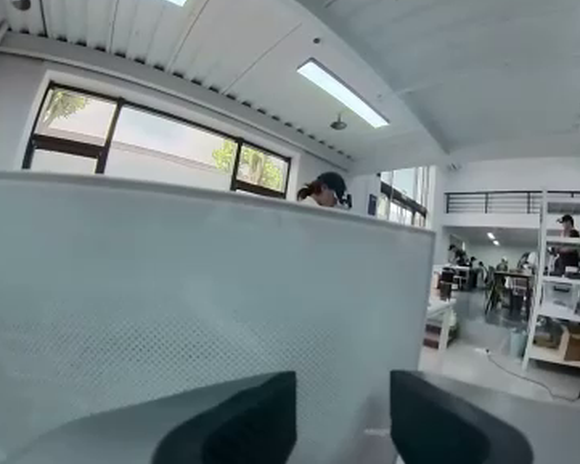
The distance from the surface at (463, 333) to the surface at (524, 342) is 2.7 ft.
The distance separating the surface at (272, 126) and the surface at (441, 297) is roughly 10.6 ft.
Behind the surface at (381, 60), at a greater camera distance, sits the surface at (463, 333), by 1.8 ft.
Relative to the camera, the surface at (524, 342) sits at a depth of 6.0 ft.
From the viewpoint of this photo, the surface at (441, 297) is 4.9 ft away.
Looking at the surface at (349, 81) and the surface at (214, 101), what sits nearer the lens is the surface at (349, 81).
Along the camera's viewing axis, the surface at (272, 126) is 11.7 ft out.
